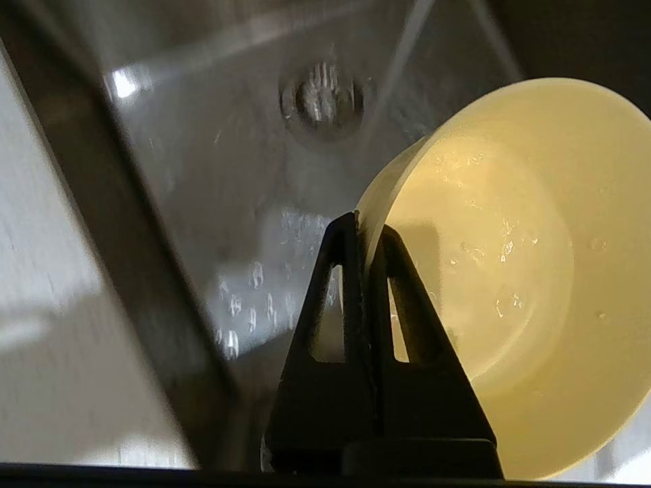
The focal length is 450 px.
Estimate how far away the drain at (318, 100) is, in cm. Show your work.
Actual size ≈ 10.1 cm
Edge pixels: (281, 100), (363, 100)
Size in pixels = 363 - 281 = 82 px
Distance = focal length · actual size / size in pixels = 450 · 10.1 / 82 = 55.4 cm
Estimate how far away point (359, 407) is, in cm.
7.6
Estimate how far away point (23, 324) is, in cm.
25.9
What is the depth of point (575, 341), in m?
0.164
